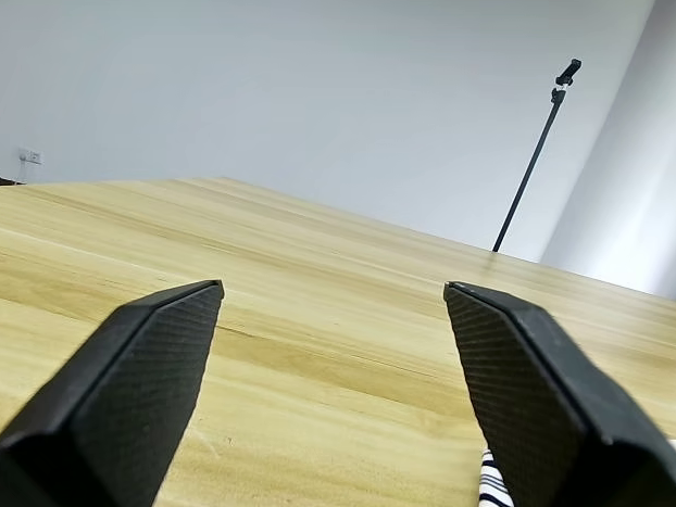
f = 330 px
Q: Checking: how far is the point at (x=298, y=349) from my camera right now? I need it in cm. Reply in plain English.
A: About 21.2cm.
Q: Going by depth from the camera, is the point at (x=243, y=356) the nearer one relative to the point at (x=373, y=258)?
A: yes
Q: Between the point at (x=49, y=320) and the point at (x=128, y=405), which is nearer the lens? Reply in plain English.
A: The point at (x=128, y=405) is nearer the lens.
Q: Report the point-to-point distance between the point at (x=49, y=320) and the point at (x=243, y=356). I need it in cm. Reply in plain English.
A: Roughly 10.9cm in a straight line.
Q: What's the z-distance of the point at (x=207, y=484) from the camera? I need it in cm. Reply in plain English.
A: Estimated at 11.8cm.
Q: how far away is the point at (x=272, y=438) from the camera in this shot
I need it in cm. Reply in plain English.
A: About 14.3cm.
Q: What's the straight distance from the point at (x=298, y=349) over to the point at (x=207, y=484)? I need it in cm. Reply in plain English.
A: approx 10.0cm
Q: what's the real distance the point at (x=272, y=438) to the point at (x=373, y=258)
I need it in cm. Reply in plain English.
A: Best guess: 34.6cm.
